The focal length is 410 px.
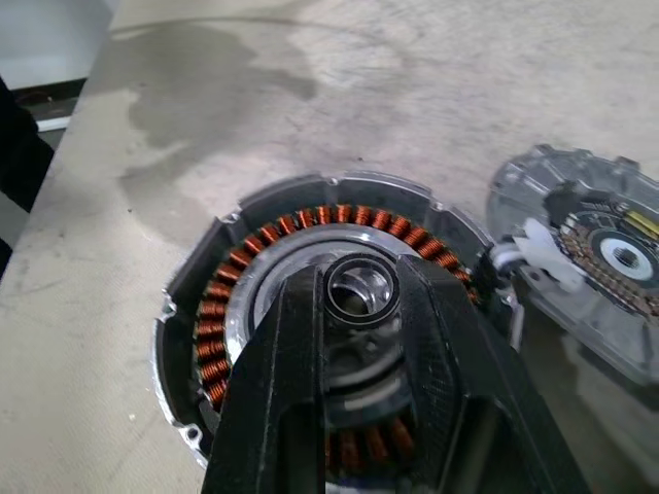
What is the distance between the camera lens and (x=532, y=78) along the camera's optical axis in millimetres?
212

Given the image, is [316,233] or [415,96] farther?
[415,96]

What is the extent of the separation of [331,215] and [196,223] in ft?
0.240

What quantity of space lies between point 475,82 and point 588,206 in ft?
0.339

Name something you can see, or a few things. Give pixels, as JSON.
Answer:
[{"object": "small thin ring", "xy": [360, 266]}]

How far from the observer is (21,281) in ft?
0.549

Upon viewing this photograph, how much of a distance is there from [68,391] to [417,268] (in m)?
0.125

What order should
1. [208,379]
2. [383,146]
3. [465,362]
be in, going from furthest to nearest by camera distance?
1. [383,146]
2. [208,379]
3. [465,362]

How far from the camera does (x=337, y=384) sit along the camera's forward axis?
3.62 inches

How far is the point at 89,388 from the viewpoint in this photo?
0.448ft

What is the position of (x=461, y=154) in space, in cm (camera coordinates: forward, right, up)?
(18.3, 6.2, 4.1)

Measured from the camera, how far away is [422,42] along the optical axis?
0.781 ft

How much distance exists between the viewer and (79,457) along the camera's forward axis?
0.124m

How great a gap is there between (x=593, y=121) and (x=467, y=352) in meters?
0.176

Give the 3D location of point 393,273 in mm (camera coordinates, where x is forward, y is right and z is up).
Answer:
(104, 18, -7)

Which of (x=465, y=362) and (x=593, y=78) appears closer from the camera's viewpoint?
(x=465, y=362)

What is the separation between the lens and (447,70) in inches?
8.68

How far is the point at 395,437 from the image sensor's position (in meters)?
0.087
